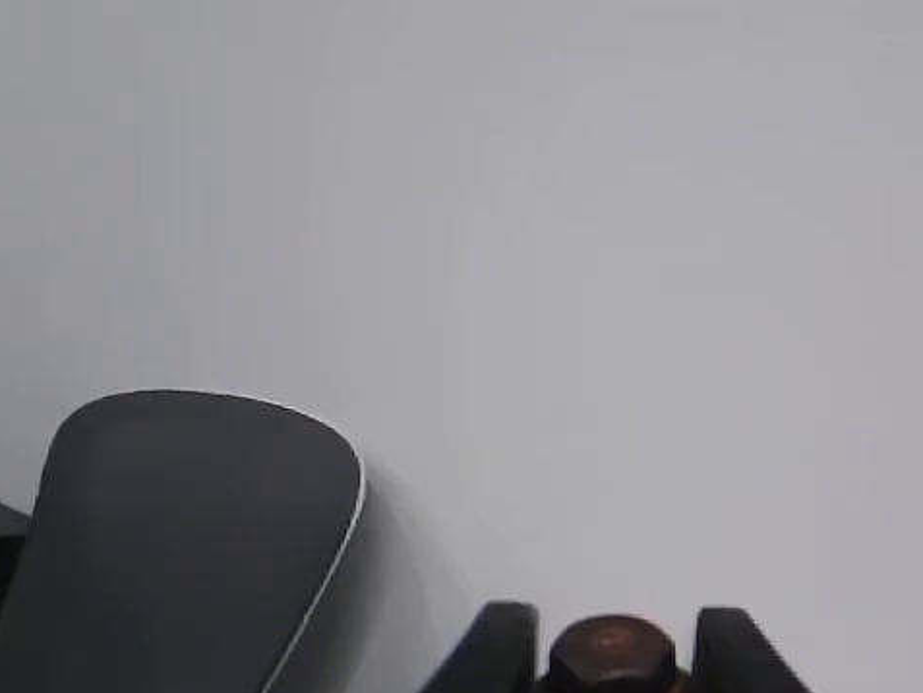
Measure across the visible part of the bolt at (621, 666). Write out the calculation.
Real span ~ 1.6 cm
Edges: (547, 675), (674, 661)
Apparent span = sqrt((674 - 547)**2 + (675 - 661)**2) = 128 px
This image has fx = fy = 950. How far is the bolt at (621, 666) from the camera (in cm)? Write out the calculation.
Depth = focal length * real span / apparent span = 950 * 1.6 / 128 = 11.9 cm
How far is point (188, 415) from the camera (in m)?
1.076
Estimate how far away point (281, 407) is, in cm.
106.6
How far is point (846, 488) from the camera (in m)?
0.746
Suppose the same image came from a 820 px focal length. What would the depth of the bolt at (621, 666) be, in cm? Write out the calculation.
Depth = focal length * real span / apparent span = 820 * 1.6 / 128 = 10.2 cm
